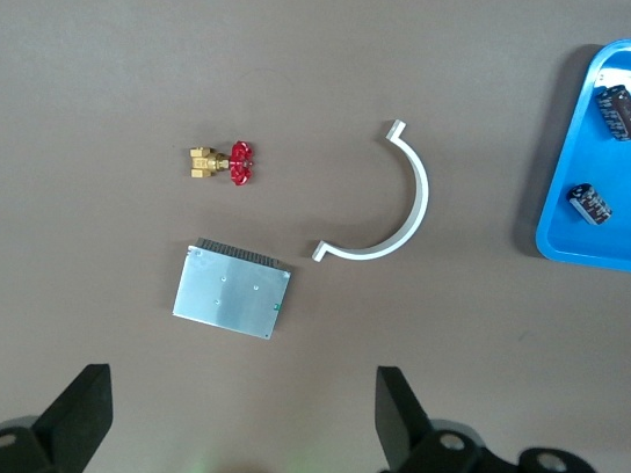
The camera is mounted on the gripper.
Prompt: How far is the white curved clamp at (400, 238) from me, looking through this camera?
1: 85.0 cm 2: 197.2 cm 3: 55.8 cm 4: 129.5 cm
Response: 3

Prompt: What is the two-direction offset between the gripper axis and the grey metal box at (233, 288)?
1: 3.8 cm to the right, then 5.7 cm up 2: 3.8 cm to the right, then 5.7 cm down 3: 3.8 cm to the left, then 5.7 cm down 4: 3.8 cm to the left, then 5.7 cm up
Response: 3

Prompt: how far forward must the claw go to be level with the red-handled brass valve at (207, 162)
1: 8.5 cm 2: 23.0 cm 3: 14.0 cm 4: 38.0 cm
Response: 4

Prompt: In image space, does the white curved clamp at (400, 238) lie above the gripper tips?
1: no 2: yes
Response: 2

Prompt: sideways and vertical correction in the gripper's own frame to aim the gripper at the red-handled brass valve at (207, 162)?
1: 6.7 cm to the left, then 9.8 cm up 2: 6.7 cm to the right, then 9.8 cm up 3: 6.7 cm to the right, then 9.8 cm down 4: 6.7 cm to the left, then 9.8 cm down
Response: 1

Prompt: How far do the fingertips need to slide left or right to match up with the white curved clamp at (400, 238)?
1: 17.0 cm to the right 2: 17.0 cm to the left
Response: 1

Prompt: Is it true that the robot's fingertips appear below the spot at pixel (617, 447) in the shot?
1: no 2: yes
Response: 1

